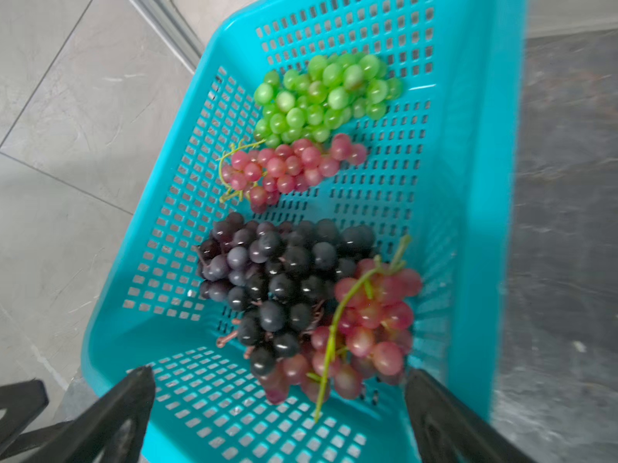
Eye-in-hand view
Please report the distance between the lens and the surface at (487, 30). Roughly is fine. Tell me briefly.
Answer:
14 centimetres, roughly.
Say the depth of the surface at (558, 392). Roughly is fine. Tell me briefly.
Answer:
About 17 centimetres.
Who's farther from the camera here, the surface at (155, 396) or the surface at (314, 433)? Tell me briefly.
Answer:
The surface at (314, 433), I'd say.
What's the camera's distance to the surface at (166, 83)? Roughly is fine. Answer in a sentence.
Answer:
I'd estimate 42 centimetres.
